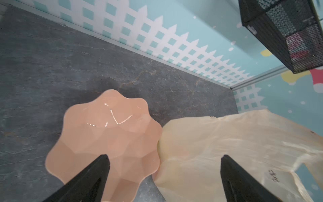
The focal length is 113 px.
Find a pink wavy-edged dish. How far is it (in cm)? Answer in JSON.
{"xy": [108, 129], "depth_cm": 32.7}
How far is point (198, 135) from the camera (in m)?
0.231
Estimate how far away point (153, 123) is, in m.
0.360
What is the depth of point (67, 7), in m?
0.346
